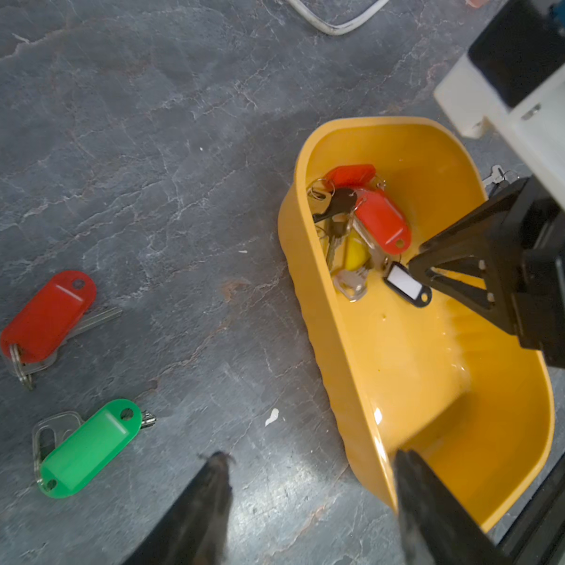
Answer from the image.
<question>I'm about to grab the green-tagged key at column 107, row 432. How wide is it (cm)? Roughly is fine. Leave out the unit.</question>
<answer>2</answer>
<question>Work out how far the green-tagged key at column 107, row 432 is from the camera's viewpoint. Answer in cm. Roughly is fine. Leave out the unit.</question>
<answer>16</answer>
